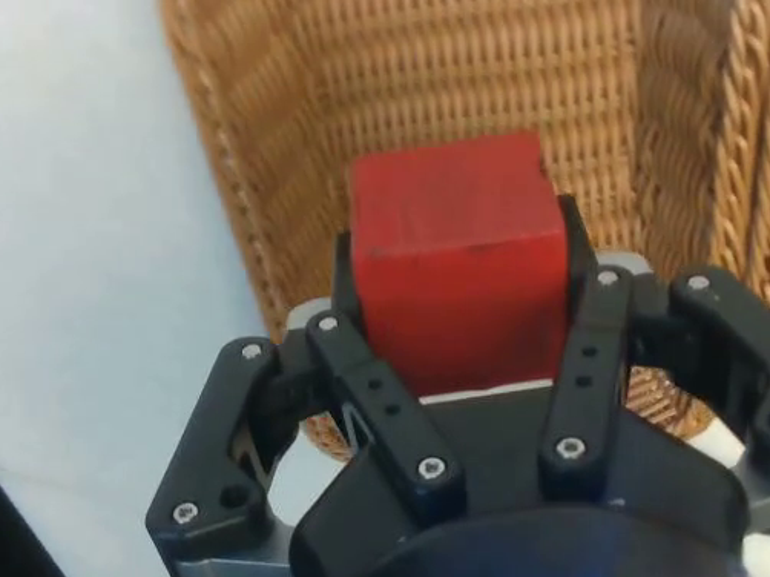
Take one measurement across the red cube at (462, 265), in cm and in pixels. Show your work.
Actual size ≈ 4.2 cm
Endpoints: (355, 282), (568, 249)
Apparent size = √((568 - 355)² + (282 - 249)²) = 216 px
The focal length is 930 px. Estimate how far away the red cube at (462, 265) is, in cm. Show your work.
Distance from the camera = focal length · actual size / apparent size = 930 · 4.2 / 216 = 18.1 cm
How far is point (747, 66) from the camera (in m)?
0.314
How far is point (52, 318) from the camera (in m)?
0.512
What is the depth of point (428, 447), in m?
0.141
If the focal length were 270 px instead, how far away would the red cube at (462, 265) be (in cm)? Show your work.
Distance from the camera = focal length · actual size / apparent size = 270 · 4.2 / 216 = 5.2 cm
